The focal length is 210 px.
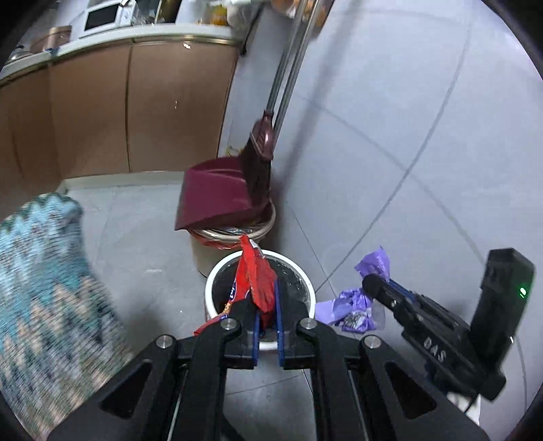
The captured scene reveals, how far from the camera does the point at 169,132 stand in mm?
791

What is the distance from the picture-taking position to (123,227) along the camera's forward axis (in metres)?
0.740

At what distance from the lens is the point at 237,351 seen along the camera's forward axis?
0.218 ft

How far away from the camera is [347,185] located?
1.296 ft

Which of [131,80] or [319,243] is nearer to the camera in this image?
[319,243]

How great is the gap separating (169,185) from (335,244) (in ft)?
2.993

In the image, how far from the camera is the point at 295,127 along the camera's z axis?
56.2 centimetres

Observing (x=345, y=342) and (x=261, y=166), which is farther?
(x=261, y=166)

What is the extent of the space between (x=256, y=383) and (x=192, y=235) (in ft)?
1.564

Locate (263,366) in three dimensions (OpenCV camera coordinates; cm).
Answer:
(-1.6, 42.9, 54.8)

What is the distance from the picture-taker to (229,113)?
77.1 cm

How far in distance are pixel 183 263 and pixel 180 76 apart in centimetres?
75.1

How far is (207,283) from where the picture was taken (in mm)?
420

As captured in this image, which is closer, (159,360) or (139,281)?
(159,360)

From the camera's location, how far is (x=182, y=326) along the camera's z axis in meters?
0.566

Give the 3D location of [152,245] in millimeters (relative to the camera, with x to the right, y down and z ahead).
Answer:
(-463, 66, 735)

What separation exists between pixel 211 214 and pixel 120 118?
69.6cm

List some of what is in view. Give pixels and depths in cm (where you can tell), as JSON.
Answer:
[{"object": "red snack wrapper", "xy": [257, 282]}, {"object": "maroon dustpan", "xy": [217, 200], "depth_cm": 53.7}, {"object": "green indicator light", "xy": [522, 291]}, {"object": "brush", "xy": [260, 159], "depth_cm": 43.6}, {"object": "white-rimmed trash bin", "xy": [217, 275], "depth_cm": 44.7}, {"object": "zigzag blanket", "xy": [41, 288]}]
